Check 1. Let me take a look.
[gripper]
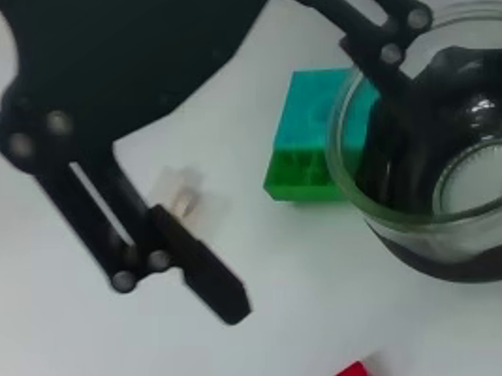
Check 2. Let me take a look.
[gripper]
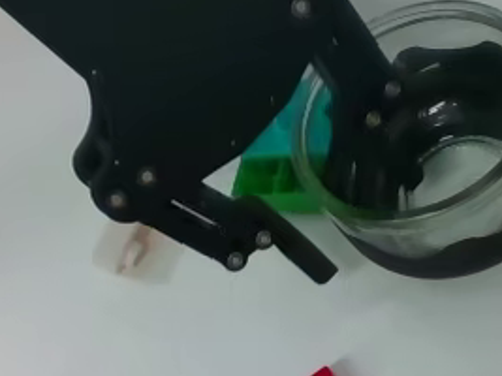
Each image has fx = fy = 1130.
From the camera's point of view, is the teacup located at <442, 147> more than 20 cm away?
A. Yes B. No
A
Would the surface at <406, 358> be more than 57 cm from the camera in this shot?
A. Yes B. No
B
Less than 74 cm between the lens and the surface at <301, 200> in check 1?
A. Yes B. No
A
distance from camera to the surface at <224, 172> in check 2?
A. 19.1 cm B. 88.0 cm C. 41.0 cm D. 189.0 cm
C
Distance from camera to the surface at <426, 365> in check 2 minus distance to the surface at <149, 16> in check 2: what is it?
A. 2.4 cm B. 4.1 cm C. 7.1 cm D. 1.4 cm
C
